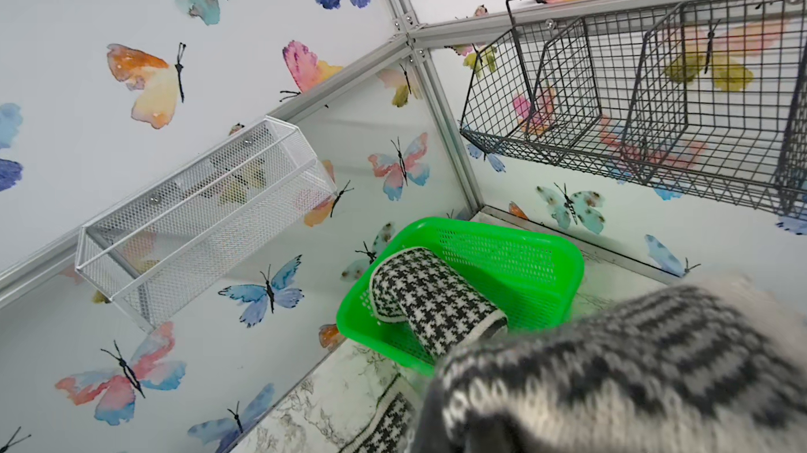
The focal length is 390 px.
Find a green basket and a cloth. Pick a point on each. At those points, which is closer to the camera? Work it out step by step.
Green basket: pixel (522, 267), depth ~ 66.7 cm
Cloth: pixel (422, 294), depth ~ 60.1 cm
Comparison: 60.1 < 66.7
Answer: cloth
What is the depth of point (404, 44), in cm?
73.9
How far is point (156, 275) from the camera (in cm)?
42.5
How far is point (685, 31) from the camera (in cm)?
41.0
